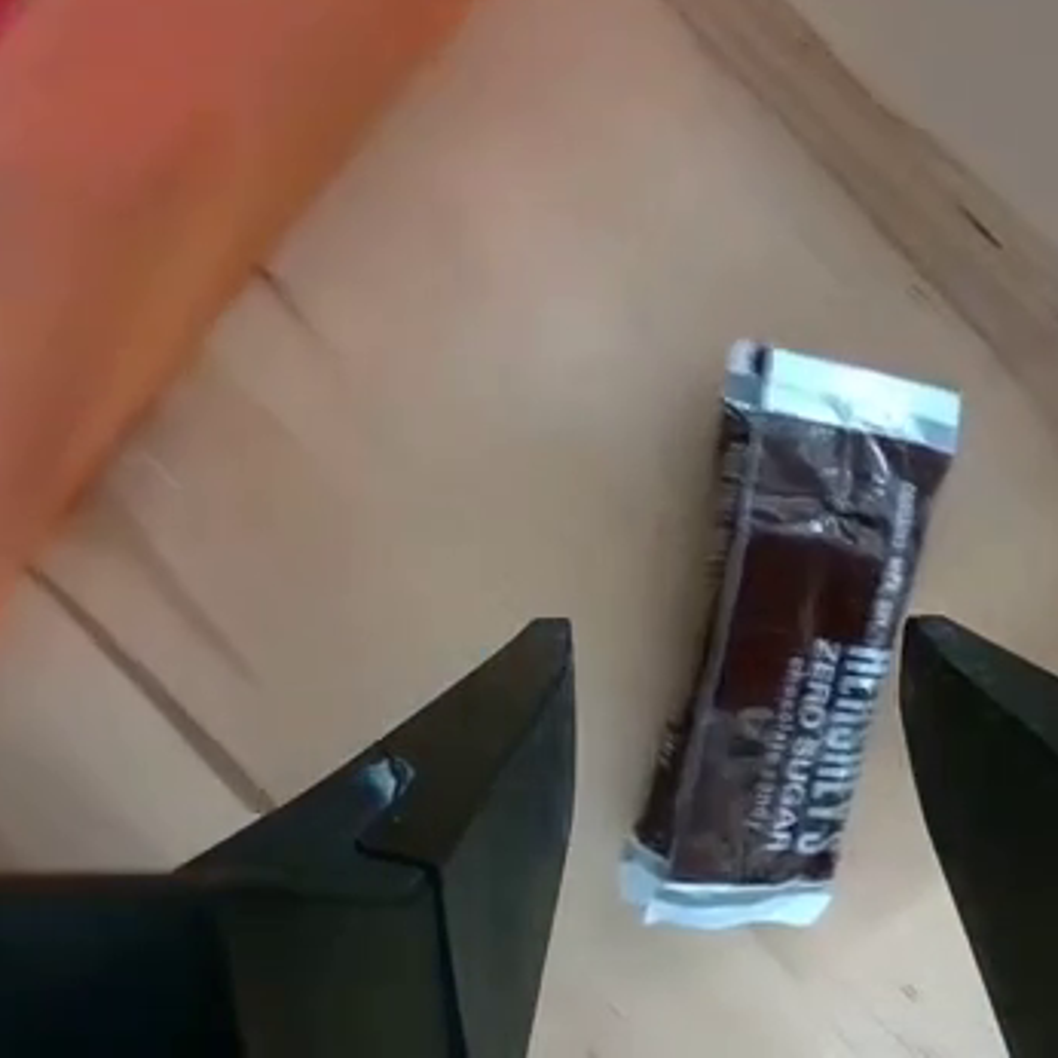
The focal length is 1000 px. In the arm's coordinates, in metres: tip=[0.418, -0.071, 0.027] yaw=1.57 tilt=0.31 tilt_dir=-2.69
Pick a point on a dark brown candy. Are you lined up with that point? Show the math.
Dark brown candy: at (796, 622)
Going straight down, the gripper lands at: (772, 640)
Error right in the picture ≈ 0.003 m
Error up in the picture ≈ 0.002 m
Picture right, in the arm's axes = (cos(yaw), sin(yaw)) = (cos(1.57), sin(1.57)) = (0.001, 1.000)
Picture up, in the arm's axes = (-sin(yaw), cos(yaw)) = (-1.000, 0.001)
Move = error right × picture right + error up × picture up = 0.003 × (0.001, 1.000) + 0.002 × (-1.000, 0.001) = (-0.002, 0.003) m
New position = tip + move = (0.418, -0.071) + (-0.002, 0.003) = (0.416, -0.068) m
Length of the move = √((-0.002)² + 0.003²) = 0.004 m
Lined up (within 0.02 m)? 0.004 < 0.02, so yes
